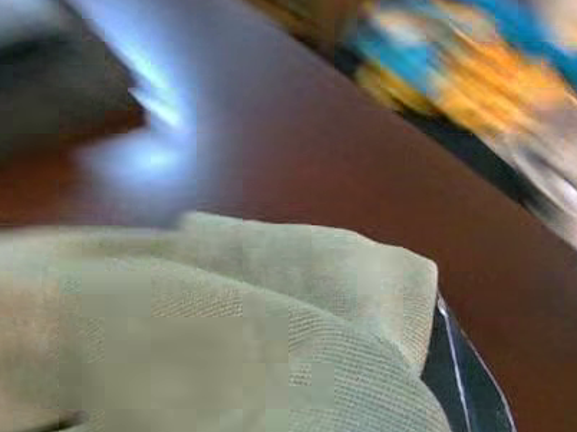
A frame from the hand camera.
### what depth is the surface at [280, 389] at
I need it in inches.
About 2.8 inches.

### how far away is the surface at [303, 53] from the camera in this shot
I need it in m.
Somewhere near 0.390 metres.

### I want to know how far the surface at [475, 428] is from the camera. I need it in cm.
7.1 centimetres, roughly.

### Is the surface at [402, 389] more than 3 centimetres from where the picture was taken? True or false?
True.

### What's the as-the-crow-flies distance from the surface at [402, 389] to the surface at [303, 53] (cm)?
Roughly 34.8 centimetres.

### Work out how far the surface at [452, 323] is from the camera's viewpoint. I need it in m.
It's about 0.088 metres away.

